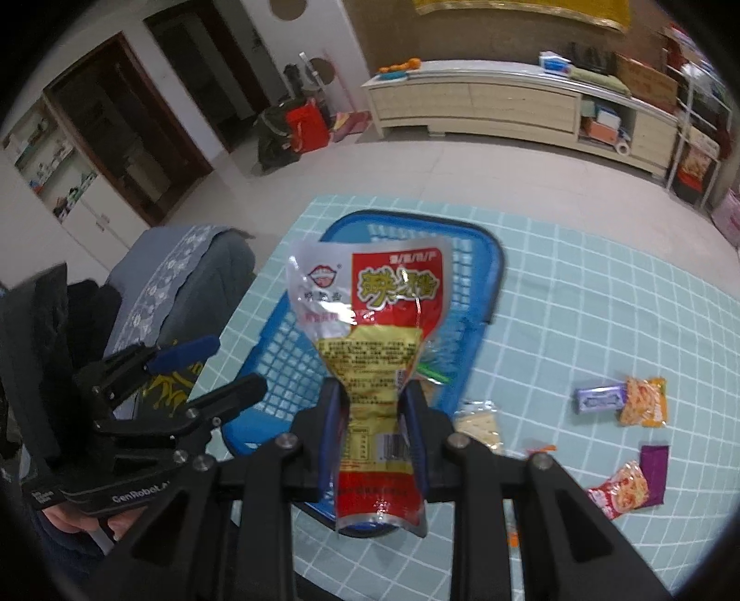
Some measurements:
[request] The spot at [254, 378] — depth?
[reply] 14.0 cm
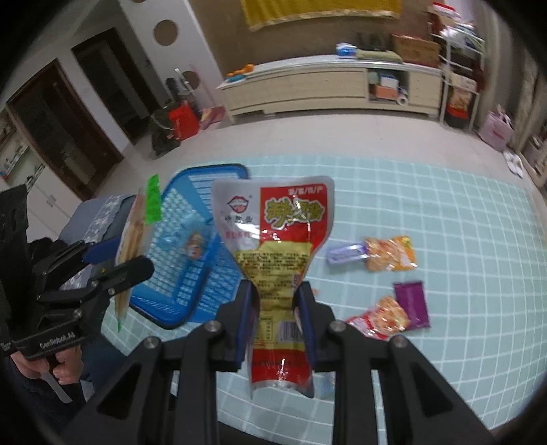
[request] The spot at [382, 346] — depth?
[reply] 6.8 cm
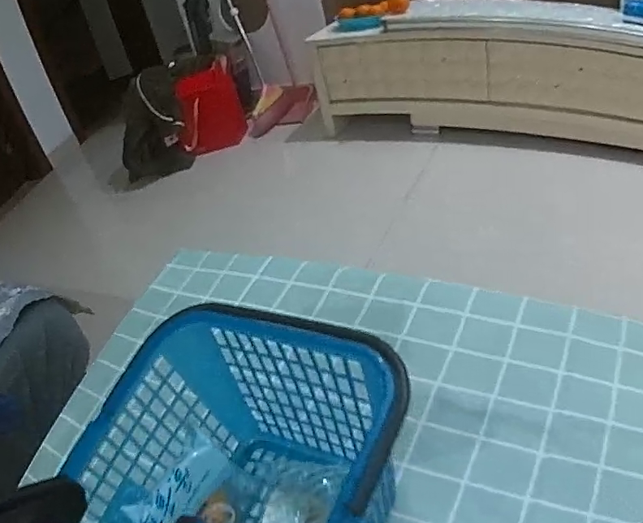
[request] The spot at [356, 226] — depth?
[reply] 130.3 cm
